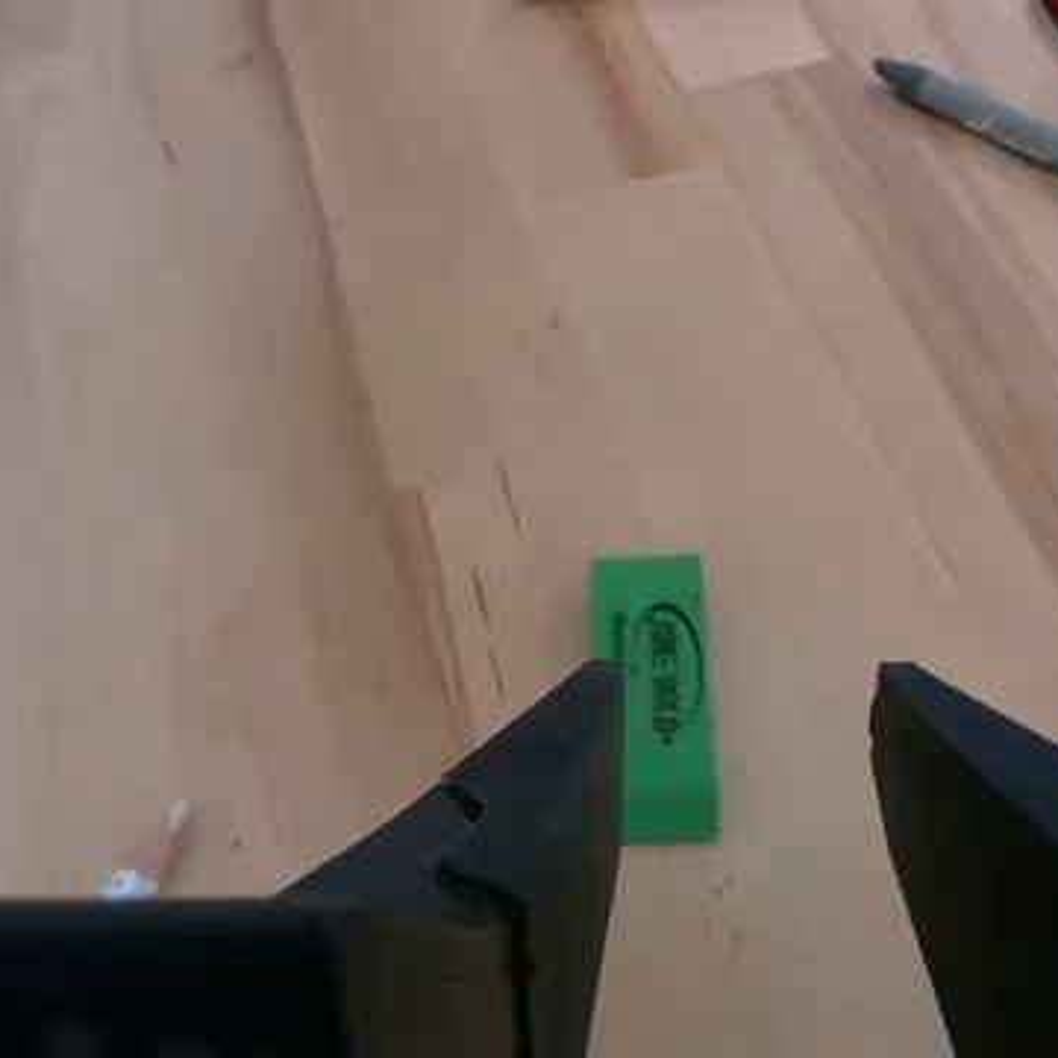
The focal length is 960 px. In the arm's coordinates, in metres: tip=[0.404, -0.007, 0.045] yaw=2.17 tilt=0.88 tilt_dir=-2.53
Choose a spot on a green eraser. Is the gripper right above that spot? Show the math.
Green eraser: pixel (653, 697)
Where the gripper would land: (735, 812)
Error right in the image ≈ -0.014 m
Error up in the image ≈ 0.017 m
Image right, in the arm's axes = (cos(yaw), sin(yaw)) = (cos(2.17), sin(2.17)) = (-0.564, 0.826)
Image up, in the arm's axes = (-sin(yaw), cos(yaw)) = (-0.826, -0.564)
Move = error right × image right + error up × image up = -0.014 × (-0.564, 0.826) + 0.017 × (-0.826, -0.564) = (-0.006, -0.021) m
Target = tip + move = (0.404, -0.007) + (-0.006, -0.021) = (0.398, -0.028) m
Length of the move = √((-0.006)² + (-0.021)²) = 0.022 m
Lined up (within 0.02 m)? 0.022 ≥ 0.02, so no
